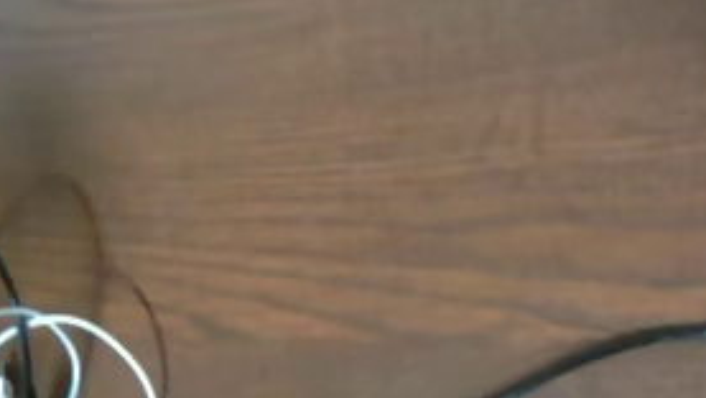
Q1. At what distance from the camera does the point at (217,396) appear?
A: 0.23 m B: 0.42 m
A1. B

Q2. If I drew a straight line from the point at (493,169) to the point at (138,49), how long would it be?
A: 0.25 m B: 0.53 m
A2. A

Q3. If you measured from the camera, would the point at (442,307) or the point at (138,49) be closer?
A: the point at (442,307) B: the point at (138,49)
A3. A

